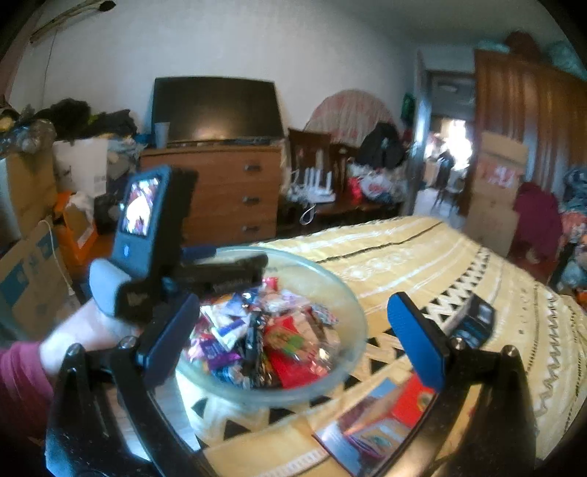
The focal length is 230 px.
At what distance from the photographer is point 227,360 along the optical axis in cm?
28.2

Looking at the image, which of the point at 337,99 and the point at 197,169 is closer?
the point at 197,169

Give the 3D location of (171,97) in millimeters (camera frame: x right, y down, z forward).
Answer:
(-712, -817, 1038)

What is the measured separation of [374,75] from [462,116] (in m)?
1.58

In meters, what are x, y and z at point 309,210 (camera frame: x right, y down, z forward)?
(0.130, -0.151, 1.479)

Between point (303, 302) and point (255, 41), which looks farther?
point (255, 41)

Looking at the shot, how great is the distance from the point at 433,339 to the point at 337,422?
31.6cm

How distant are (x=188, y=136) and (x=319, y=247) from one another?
95.4 centimetres

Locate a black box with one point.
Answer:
(475,323)

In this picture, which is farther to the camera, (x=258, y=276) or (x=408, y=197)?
(x=408, y=197)

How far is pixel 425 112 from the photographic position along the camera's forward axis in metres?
1.92

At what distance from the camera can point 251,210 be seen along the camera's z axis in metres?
1.32

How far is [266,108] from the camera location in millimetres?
1360

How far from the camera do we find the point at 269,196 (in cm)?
134.0

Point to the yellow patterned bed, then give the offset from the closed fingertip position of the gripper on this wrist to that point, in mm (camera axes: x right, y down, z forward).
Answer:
(422, 257), offset (527, 59, 655)

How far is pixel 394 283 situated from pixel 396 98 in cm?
247.1

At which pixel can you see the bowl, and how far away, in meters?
(352,352), 0.284 meters

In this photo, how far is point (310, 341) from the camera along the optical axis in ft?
1.03

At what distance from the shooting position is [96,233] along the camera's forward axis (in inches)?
30.61

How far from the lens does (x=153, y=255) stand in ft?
0.41
